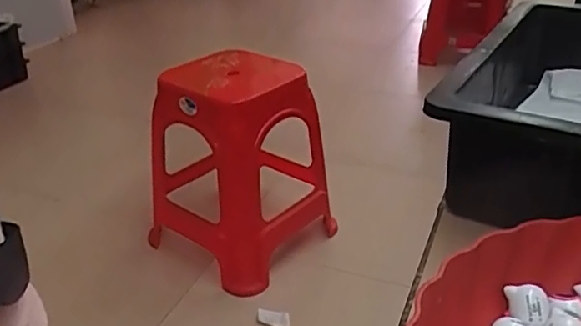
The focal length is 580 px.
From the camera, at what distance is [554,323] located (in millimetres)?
298

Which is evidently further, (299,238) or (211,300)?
(299,238)

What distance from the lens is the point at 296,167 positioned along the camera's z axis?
1.646 m

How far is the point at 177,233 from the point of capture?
1525 mm

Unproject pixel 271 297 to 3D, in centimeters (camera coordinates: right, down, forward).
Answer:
(-5.0, 35.7, 152.9)

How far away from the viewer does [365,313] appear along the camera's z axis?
1.391 m

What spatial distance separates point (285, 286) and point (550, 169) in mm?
1246

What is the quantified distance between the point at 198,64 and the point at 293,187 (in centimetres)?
50.6

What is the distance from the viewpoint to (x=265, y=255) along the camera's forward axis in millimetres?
1383

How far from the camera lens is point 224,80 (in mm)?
1356

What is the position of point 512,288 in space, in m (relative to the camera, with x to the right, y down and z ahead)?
(0.123, 0.069, 0.317)

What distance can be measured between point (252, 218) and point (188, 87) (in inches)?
13.48

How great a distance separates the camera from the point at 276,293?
5.034 ft

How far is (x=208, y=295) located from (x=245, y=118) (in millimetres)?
505

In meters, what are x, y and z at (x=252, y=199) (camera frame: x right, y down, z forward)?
(-0.091, 0.088, 1.383)

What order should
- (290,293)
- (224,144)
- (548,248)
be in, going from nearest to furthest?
(548,248) → (224,144) → (290,293)

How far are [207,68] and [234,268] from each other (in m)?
0.491

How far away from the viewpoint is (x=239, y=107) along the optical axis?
1211 millimetres

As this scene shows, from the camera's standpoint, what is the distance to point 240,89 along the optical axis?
4.418ft

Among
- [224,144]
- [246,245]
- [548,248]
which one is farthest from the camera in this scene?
[246,245]

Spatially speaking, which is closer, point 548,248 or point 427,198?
point 548,248

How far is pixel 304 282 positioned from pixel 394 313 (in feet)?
0.887

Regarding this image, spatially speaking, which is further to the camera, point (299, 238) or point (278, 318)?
point (299, 238)
